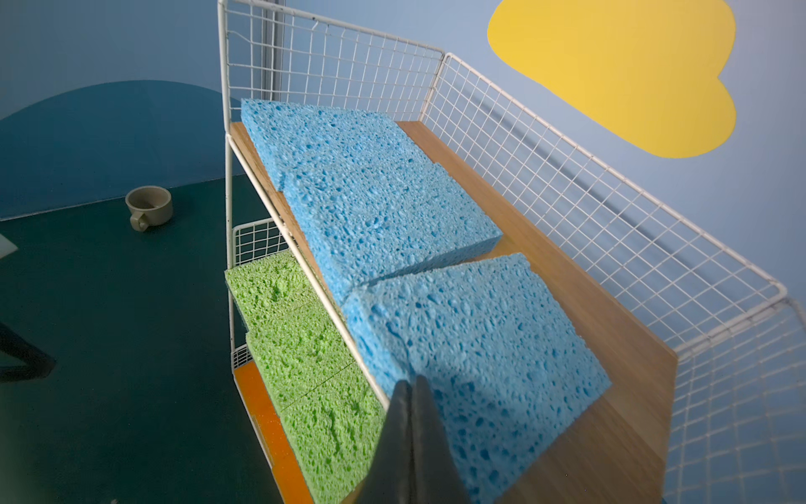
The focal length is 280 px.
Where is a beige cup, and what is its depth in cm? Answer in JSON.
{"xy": [149, 203], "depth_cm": 57.3}
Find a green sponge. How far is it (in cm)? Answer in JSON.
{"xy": [334, 421], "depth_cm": 22.5}
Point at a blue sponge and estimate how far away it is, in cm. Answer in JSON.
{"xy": [471, 324], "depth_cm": 12.0}
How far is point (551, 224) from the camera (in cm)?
36.4
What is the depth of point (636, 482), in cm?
12.7
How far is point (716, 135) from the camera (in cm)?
24.2
